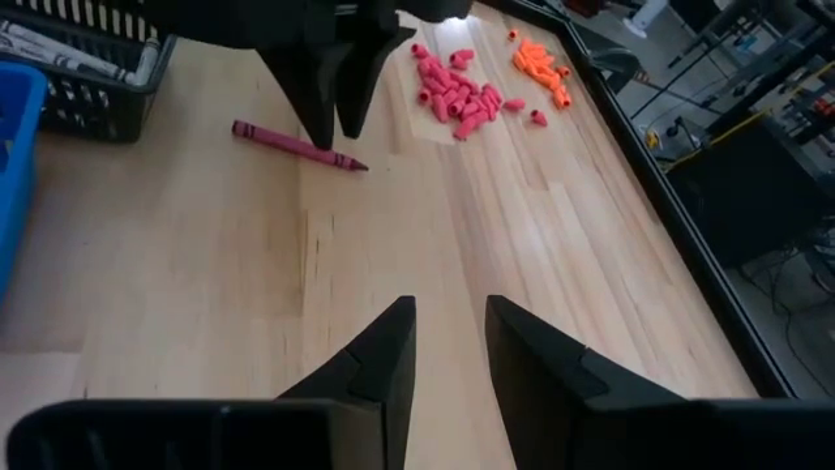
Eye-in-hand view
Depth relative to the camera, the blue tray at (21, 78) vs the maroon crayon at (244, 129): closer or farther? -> closer
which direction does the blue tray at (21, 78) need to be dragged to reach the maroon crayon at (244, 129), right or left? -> right
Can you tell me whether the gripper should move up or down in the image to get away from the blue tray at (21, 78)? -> down
